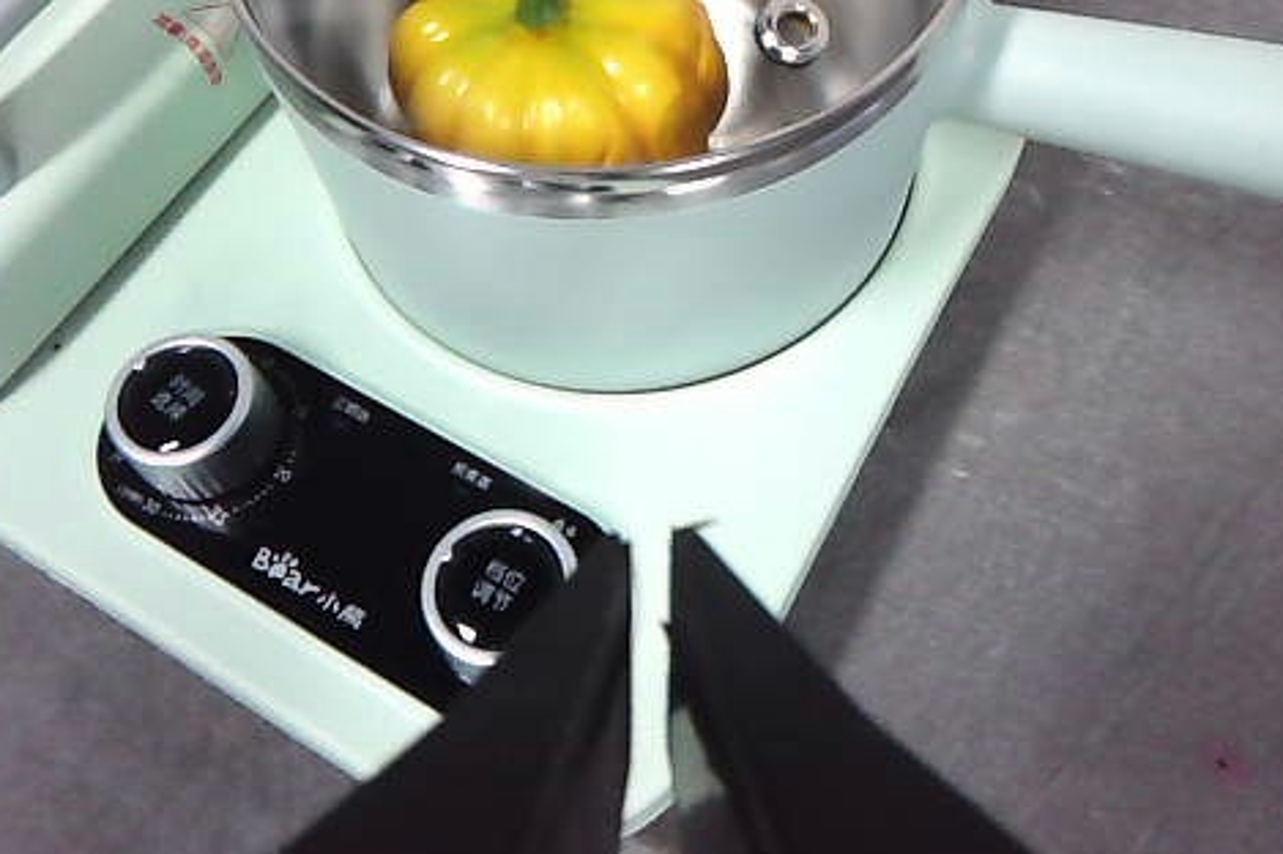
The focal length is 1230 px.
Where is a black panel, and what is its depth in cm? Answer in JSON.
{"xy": [337, 543], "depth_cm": 27.4}
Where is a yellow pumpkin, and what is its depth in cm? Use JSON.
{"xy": [559, 42], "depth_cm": 28.0}
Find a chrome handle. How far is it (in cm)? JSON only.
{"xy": [9, 9], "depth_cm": 26.8}
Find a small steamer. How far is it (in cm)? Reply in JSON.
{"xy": [625, 255], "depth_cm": 23.6}
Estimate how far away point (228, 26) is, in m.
0.316
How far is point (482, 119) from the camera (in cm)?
27.5
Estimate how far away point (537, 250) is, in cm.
23.6
